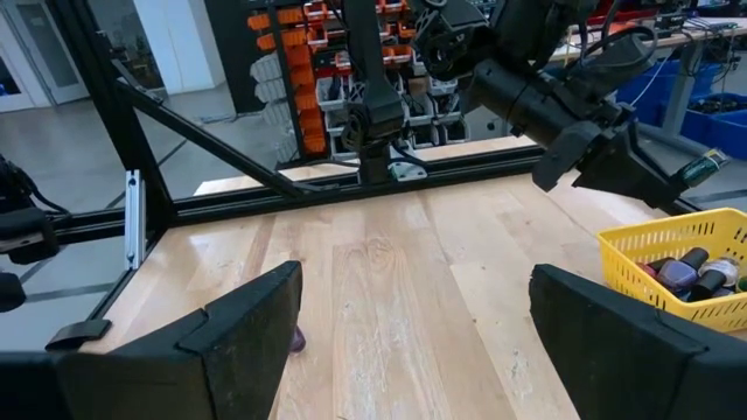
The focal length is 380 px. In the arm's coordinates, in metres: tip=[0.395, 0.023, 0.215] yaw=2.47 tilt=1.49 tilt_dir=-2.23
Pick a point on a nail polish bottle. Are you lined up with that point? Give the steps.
Nail polish bottle: pixel (678, 274)
Spot straight below the gripper: below the picture
Error right in the picture ≈ 0.247 m
Error up in the picture ≈ 0.197 m
Picture right, in the arm's axes = (cos(yaw), sin(yaw)) = (cos(2.47), sin(2.47)) = (-0.783, 0.622)
Picture up, in the arm's axes = (-sin(yaw), cos(yaw)) = (-0.622, -0.783)
Move = error right × picture right + error up × picture up = 0.247 × (-0.783, 0.622) + 0.197 × (-0.622, -0.783) = (-0.316, -0.001) m
New position = tip + move = (0.395, 0.023) + (-0.316, -0.001) = (0.079, 0.022) m
Distance to move = √((-0.316)² + (-0.001)²) = 0.316 m
Lined up (within 0.02 m)? 0.316 ≥ 0.02, so no
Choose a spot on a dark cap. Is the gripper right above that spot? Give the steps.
Dark cap: pixel (696, 257)
Spot straight below the gripper: below the picture
Error right in the picture ≈ 0.281 m
Error up in the picture ≈ 0.221 m
Picture right, in the arm's axes = (cos(yaw), sin(yaw)) = (cos(2.47), sin(2.47)) = (-0.783, 0.622)
Picture up, in the arm's axes = (-sin(yaw), cos(yaw)) = (-0.622, -0.783)
Move = error right × picture right + error up × picture up = 0.281 × (-0.783, 0.622) + 0.221 × (-0.622, -0.783) = (-0.357, 0.002) m
New position = tip + move = (0.395, 0.023) + (-0.357, 0.002) = (0.038, 0.025) m
Distance to move = √((-0.357)² + 0.002²) = 0.357 m
Lined up (within 0.02 m)? 0.357 ≥ 0.02, so no
